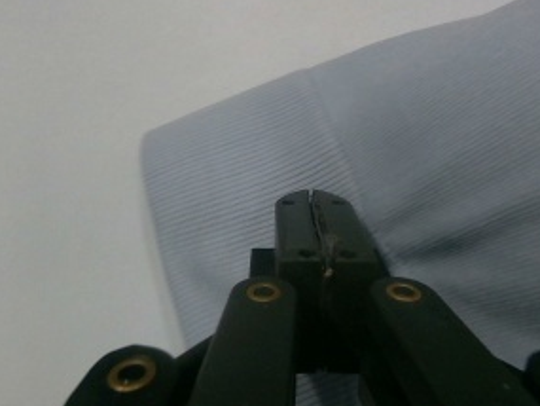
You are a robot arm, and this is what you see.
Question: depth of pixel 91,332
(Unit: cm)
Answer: 11.9

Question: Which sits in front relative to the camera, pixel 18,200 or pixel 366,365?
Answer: pixel 366,365

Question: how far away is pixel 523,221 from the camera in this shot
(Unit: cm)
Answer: 10.6

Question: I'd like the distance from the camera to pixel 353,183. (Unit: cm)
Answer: 12.1

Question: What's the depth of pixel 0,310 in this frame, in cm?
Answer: 12.6

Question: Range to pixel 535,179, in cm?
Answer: 10.8

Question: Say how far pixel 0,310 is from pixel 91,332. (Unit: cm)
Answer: 3.2

